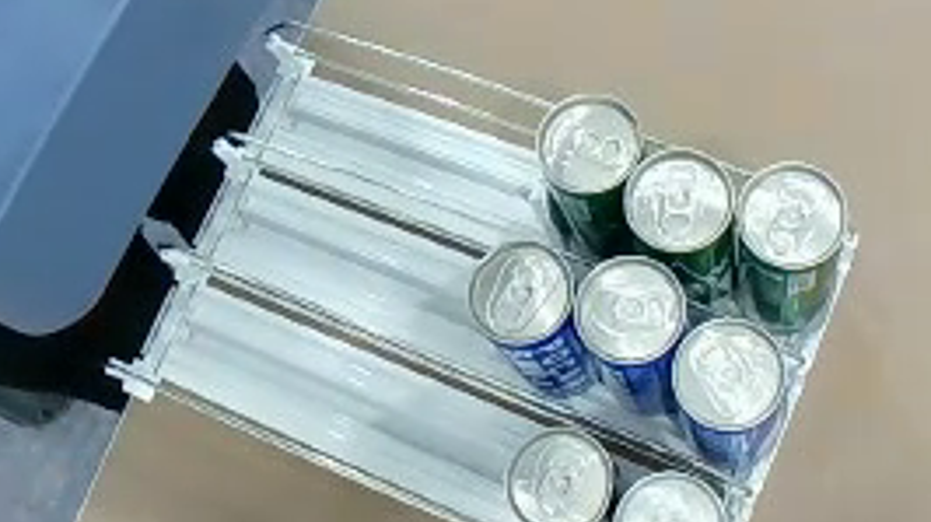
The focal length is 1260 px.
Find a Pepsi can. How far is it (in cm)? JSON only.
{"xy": [523, 285], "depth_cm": 58.7}
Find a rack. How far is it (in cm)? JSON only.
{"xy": [320, 334], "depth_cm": 75.1}
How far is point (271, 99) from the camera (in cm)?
79.4
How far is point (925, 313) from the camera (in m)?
0.68
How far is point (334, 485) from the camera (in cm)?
73.5
